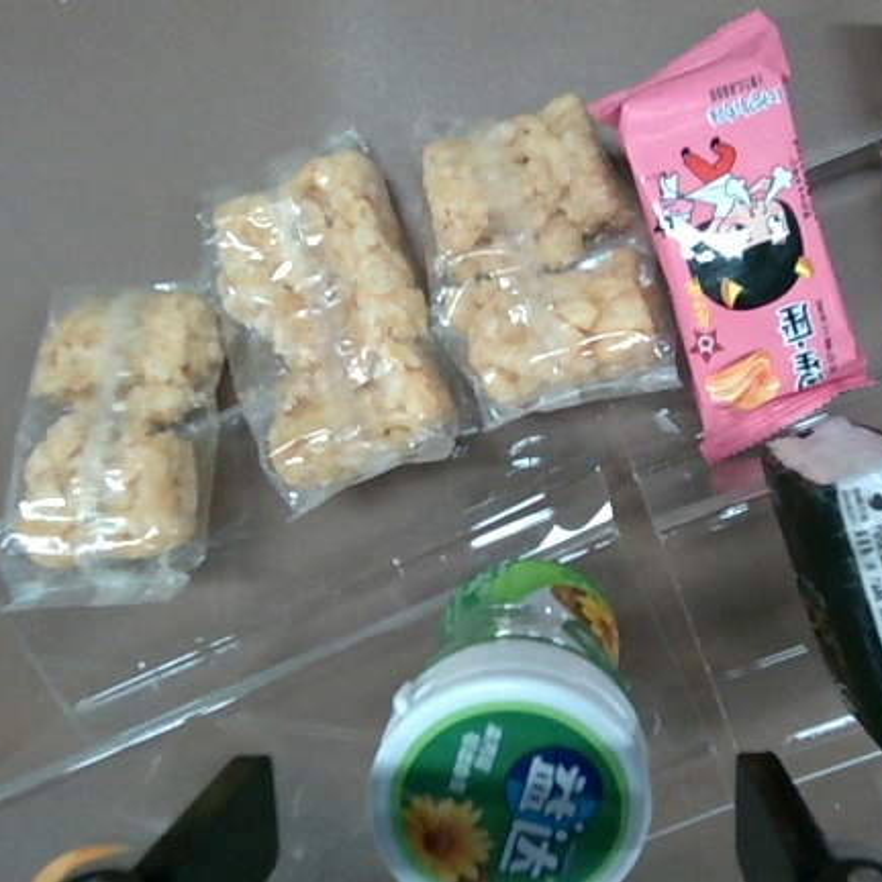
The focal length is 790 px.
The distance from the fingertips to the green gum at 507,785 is 7 mm.
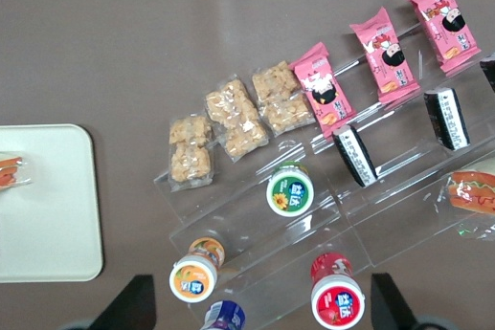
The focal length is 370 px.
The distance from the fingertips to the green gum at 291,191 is 277 mm.
